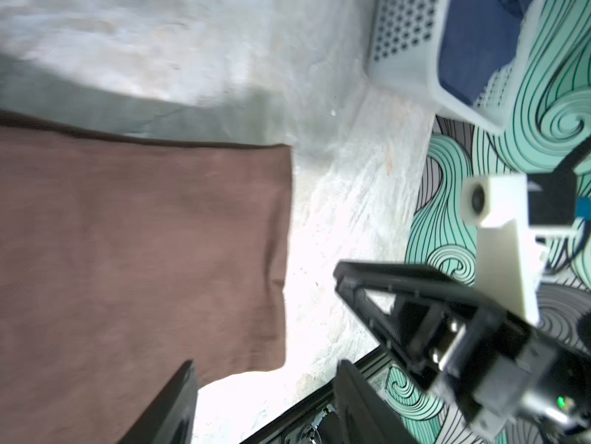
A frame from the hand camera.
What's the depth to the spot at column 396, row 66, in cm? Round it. About 32 cm from the camera.
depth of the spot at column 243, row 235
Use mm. Estimated at 224 mm.
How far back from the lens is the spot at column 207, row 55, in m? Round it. Depth: 0.21 m.
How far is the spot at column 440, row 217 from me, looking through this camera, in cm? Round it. Depth: 63 cm.
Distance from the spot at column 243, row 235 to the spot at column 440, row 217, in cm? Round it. I get 56 cm.
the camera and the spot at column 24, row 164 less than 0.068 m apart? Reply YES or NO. NO
